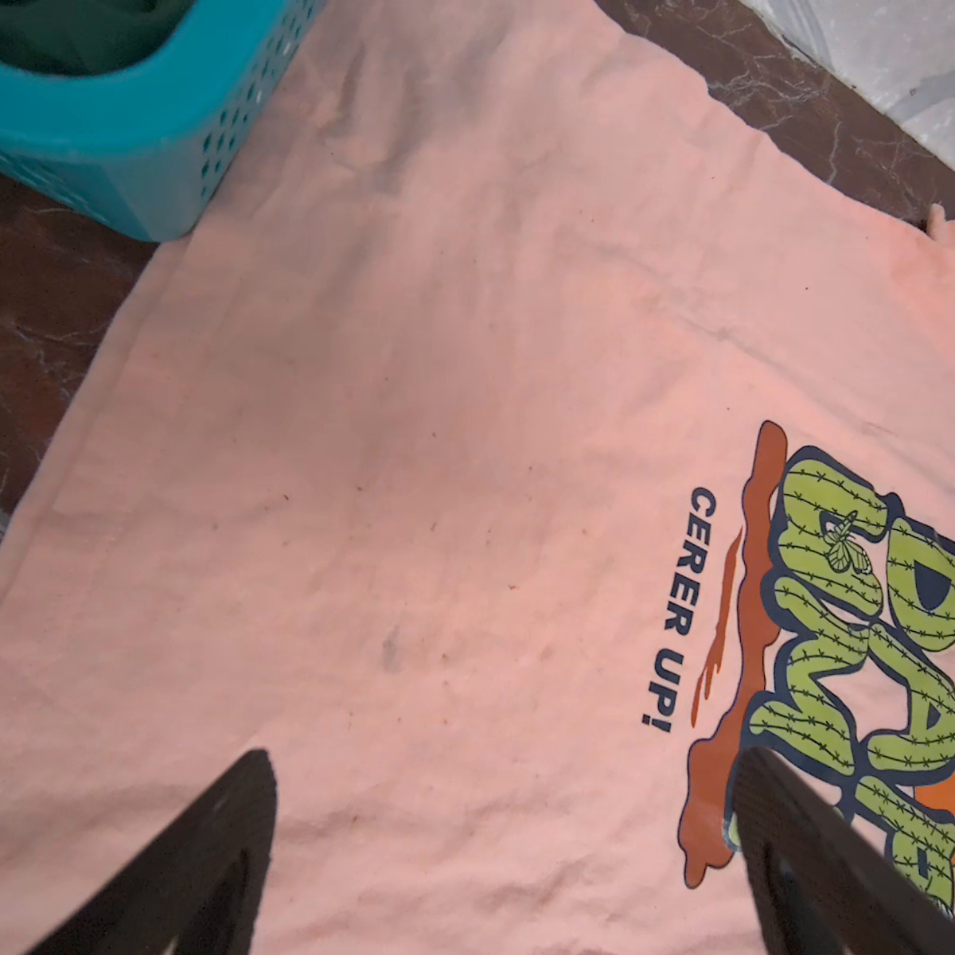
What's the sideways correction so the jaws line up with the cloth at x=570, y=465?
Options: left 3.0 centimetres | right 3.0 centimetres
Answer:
right 3.0 centimetres
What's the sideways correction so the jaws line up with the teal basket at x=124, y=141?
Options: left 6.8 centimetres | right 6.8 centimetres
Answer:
left 6.8 centimetres
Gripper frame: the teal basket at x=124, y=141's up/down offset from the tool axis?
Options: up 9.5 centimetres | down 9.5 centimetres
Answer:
up 9.5 centimetres
